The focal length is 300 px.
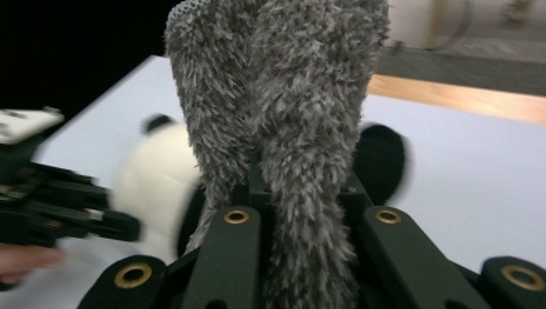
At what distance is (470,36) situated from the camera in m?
1.478

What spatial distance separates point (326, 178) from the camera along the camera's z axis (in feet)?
0.253

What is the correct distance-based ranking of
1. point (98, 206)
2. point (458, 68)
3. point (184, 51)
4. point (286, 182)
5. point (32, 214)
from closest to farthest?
point (286, 182) < point (184, 51) < point (32, 214) < point (98, 206) < point (458, 68)

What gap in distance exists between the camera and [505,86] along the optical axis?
1.235m

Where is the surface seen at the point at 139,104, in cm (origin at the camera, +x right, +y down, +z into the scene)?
(-22.8, -8.6, 51.0)

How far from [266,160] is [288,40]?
0.036 metres

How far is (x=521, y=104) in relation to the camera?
35.8cm

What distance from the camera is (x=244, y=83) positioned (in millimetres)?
101

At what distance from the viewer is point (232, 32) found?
0.099 m

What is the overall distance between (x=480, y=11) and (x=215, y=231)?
1.981 meters

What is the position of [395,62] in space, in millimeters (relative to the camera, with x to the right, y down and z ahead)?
(603, -454, 1480)

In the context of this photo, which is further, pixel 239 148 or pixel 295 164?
pixel 239 148

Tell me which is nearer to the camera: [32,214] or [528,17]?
[32,214]

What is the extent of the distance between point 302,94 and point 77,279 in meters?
0.349

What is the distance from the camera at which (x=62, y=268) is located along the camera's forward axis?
327 mm

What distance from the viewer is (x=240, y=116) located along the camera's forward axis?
0.102 metres

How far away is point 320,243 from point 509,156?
320mm

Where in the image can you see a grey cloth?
[288,90]
